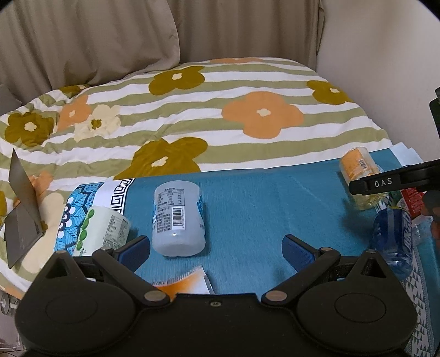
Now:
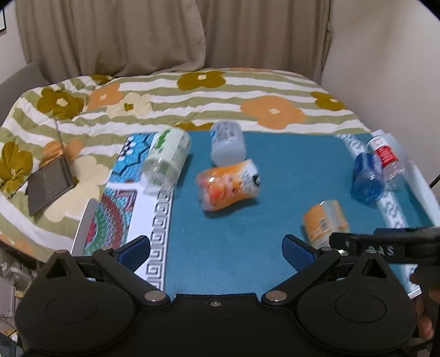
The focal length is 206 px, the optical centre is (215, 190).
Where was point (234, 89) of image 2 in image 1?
[215, 88]
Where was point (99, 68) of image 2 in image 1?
[69, 78]
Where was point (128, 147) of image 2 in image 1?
[69, 215]
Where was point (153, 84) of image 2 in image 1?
[123, 91]
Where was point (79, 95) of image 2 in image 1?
[49, 114]
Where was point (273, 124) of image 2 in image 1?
[263, 132]
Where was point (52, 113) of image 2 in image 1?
[20, 142]
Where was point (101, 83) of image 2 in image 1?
[72, 96]
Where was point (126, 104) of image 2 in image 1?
[93, 121]
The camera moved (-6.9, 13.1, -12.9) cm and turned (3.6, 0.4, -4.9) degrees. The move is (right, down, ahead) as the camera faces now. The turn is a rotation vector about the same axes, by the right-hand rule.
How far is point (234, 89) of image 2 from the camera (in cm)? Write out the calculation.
Same point in image 1: (215, 88)
Lens distortion: too large to triangulate
Depth by eye ≈ 94.3 cm
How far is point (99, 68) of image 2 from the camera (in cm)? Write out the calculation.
Same point in image 1: (69, 78)
Lens distortion: too large to triangulate
Depth by eye ≈ 114.1 cm
